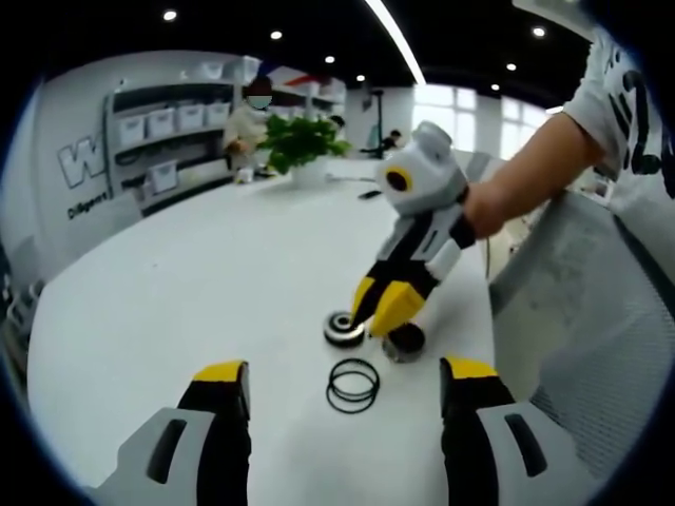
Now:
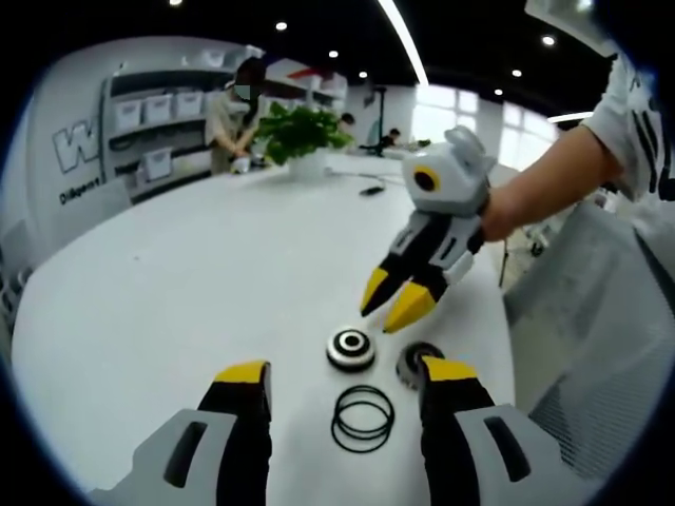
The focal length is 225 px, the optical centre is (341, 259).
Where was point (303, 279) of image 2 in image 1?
[305, 276]
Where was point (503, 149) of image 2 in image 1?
[503, 143]
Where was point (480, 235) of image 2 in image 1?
moved
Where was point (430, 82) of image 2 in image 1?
[428, 82]
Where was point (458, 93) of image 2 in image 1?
[455, 90]
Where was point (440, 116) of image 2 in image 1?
[439, 115]
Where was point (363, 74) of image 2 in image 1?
[360, 77]
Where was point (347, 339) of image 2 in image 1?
[339, 320]
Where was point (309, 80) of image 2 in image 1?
[307, 87]
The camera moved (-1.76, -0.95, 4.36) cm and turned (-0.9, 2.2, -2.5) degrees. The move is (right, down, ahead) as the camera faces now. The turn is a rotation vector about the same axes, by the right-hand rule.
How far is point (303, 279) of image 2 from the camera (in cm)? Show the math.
Same point in image 1: (305, 276)
Lens distortion: small
With the camera's turn undone = (305, 276) rotated by (0.9, -2.2, 2.5) degrees = (295, 271)
Shift in x = 295 - 303 = -8 px, too small to triangulate
Depth: about 28.3 cm
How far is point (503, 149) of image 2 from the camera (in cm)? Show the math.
Same point in image 1: (503, 143)
Lens distortion: too large to triangulate
Depth: about 341.5 cm
